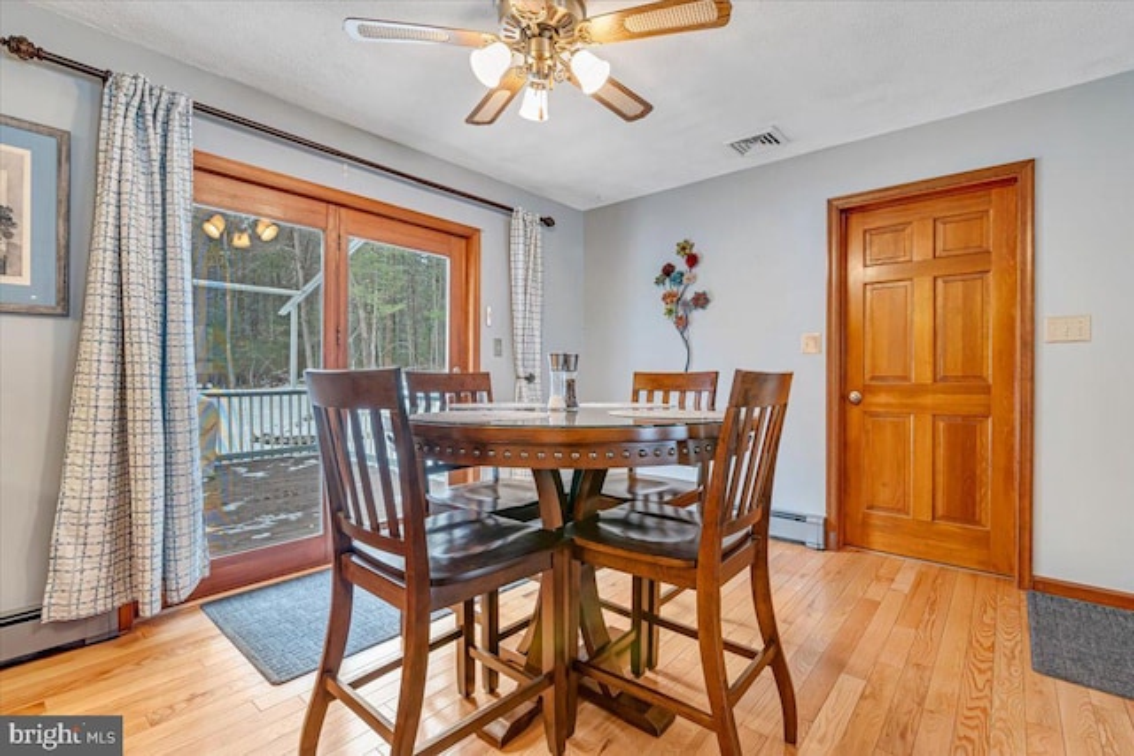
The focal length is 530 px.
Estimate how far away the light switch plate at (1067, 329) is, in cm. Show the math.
Opposite edges: (1043, 330), (1092, 328)
Actual span ≈ 22.0 cm
Span in pixels = √((1092 − 1043)² + (330 − 328)²) = 49 px
Distance from the camera = focal length × actual span / span in pixels = 530 × 22.0 / 49 = 238.0 cm
